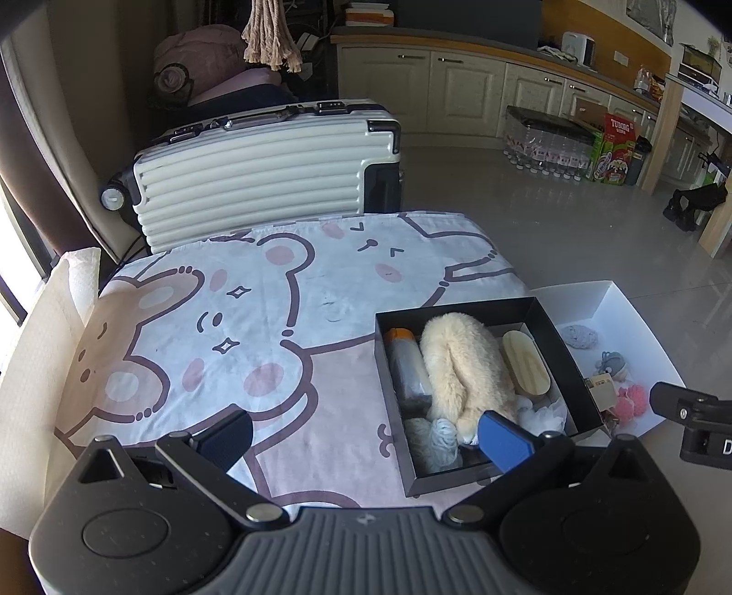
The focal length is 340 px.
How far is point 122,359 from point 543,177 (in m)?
1.544

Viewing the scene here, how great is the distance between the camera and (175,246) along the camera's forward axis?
0.558m

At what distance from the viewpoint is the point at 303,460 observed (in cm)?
32.1

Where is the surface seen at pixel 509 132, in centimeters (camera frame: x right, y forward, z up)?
(63.2, 120.1, 87.6)

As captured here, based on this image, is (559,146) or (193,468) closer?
(193,468)

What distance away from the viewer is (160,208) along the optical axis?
49.5 centimetres

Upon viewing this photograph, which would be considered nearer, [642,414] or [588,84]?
[642,414]

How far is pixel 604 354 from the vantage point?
1.899 feet

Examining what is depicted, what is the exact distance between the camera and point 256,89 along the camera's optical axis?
56.2 centimetres

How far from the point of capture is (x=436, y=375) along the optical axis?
0.311m

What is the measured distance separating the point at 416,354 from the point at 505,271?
26.9 cm

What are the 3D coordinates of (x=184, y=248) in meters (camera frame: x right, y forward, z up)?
(-0.329, 0.548, 0.157)

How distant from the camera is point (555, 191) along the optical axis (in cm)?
113.2

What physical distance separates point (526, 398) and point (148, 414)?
1.419 ft

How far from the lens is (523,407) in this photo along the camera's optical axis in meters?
0.317

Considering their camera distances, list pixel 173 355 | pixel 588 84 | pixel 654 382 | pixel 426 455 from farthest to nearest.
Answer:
pixel 588 84
pixel 654 382
pixel 173 355
pixel 426 455

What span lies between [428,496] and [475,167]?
1.287 meters
